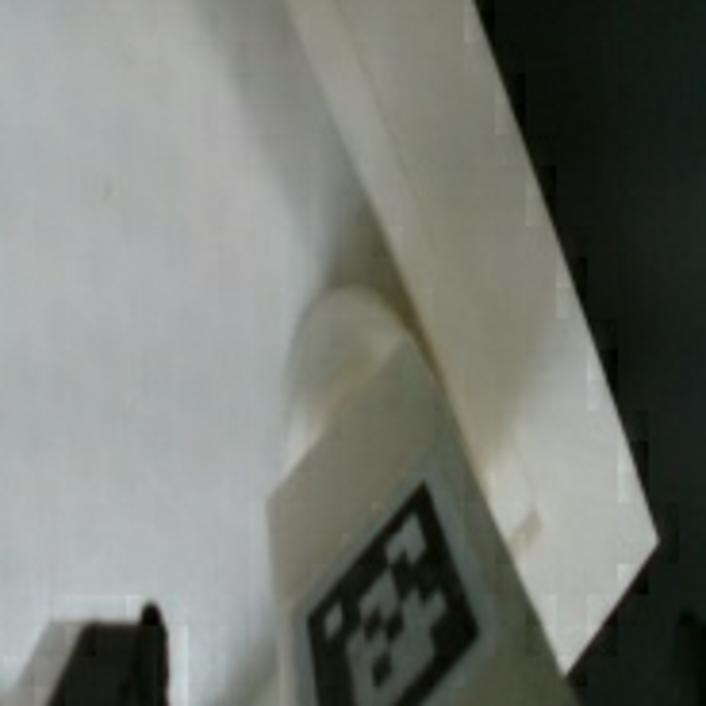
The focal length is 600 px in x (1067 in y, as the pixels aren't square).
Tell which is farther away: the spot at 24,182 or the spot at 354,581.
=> the spot at 24,182
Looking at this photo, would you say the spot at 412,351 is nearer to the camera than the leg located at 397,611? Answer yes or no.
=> no
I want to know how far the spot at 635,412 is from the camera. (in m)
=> approximately 0.156 m
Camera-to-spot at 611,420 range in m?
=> approximately 0.125 m
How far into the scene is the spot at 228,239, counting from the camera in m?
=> approximately 0.137 m
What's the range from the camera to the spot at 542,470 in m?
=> approximately 0.124 m
